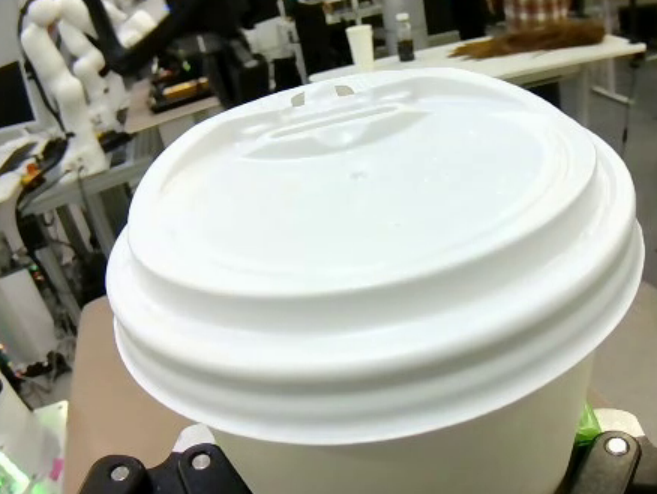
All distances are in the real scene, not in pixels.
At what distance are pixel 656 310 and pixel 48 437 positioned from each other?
191.7 centimetres

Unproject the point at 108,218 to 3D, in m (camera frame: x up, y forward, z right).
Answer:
(0.120, 2.296, -0.976)

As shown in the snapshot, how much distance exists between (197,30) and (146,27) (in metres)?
1.899

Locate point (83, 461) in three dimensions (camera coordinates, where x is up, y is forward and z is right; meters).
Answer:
(-0.263, 0.594, -0.306)

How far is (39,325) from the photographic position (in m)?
2.248

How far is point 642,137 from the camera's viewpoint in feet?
10.060

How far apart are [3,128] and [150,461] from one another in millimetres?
2863

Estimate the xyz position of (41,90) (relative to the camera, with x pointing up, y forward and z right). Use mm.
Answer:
(599, 1896, -1143)

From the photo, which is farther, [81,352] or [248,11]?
[81,352]

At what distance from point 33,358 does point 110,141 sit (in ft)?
3.512

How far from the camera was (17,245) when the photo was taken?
217.8 cm

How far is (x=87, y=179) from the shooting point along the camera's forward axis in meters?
2.006

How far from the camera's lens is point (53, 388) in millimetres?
2143

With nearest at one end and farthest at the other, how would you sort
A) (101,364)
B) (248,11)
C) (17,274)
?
(248,11) < (101,364) < (17,274)

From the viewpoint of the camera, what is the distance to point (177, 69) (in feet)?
7.520

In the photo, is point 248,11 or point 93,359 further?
point 93,359

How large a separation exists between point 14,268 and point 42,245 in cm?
24.7

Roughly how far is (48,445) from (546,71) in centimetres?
171.6

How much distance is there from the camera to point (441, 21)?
5.452 meters

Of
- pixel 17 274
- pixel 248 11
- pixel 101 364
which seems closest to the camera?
pixel 248 11

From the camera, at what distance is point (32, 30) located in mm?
1733

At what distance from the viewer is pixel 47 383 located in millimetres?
2178
